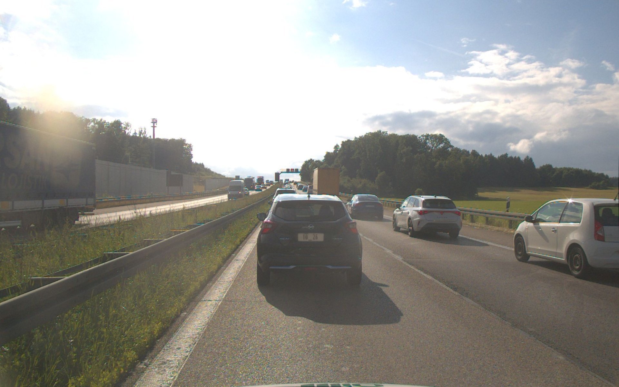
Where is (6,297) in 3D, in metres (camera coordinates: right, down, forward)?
(-2.63, 0.87, 4.45)

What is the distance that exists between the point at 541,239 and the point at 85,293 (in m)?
9.64

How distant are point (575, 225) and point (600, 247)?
0.78 m

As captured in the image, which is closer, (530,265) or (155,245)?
(155,245)

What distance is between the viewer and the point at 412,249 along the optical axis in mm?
14252

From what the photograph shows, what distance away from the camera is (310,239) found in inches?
321

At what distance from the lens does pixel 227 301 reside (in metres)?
7.35

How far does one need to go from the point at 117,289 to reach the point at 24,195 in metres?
16.4

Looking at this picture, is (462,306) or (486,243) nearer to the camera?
(462,306)

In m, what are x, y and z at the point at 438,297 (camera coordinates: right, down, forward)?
(1.83, 1.51, 7.67)

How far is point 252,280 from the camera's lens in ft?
29.2

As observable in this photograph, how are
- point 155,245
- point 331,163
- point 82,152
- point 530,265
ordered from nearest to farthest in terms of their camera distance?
point 155,245 → point 530,265 → point 82,152 → point 331,163

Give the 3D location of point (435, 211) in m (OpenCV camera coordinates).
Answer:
(4.14, 0.70, 17.80)

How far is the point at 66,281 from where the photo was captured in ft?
15.9

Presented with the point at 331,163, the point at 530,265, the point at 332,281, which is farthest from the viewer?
the point at 331,163

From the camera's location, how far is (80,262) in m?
6.81

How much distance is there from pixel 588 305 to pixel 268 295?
4539 millimetres

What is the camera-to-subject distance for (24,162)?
20.3 m

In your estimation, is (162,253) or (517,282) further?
(517,282)

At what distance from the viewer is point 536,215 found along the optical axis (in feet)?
38.4

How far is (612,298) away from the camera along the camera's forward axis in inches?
311

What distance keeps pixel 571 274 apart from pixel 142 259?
7991 mm

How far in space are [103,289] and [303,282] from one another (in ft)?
12.5
